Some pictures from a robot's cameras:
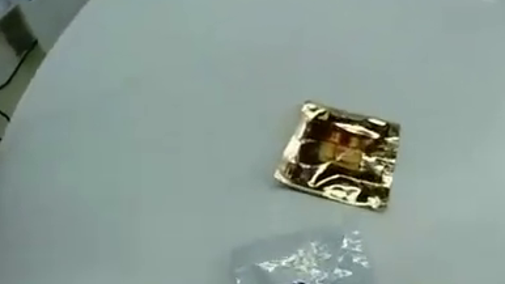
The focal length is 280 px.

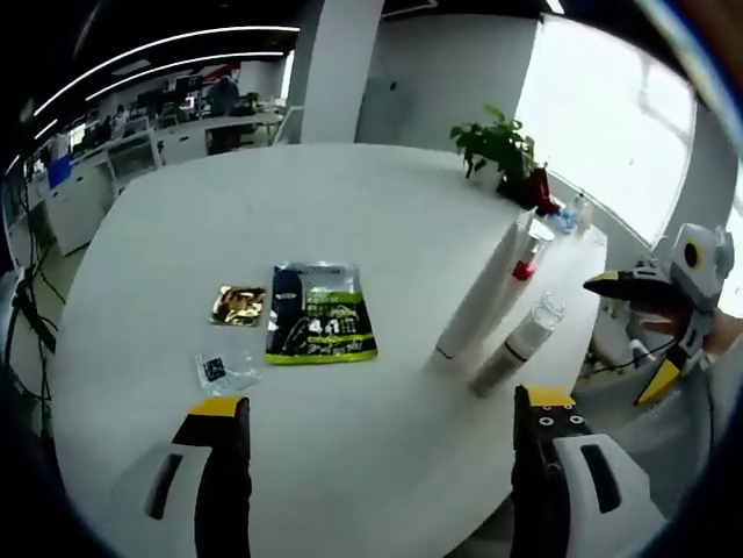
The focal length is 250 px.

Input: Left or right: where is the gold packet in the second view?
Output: left
